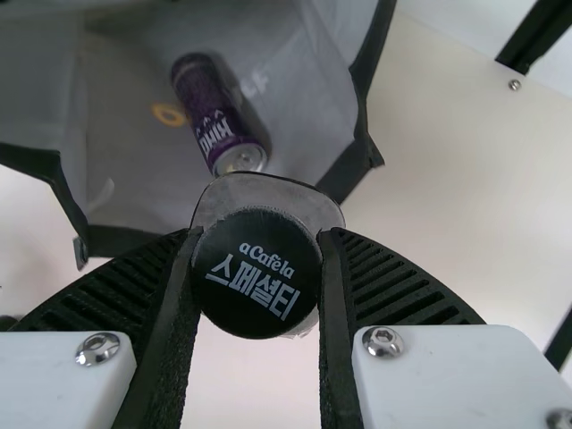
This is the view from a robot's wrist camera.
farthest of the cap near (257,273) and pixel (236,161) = pixel (236,161)
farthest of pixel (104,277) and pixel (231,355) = pixel (231,355)
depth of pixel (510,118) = 402 millimetres
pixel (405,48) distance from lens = 436 millimetres
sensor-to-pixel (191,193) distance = 375 millimetres
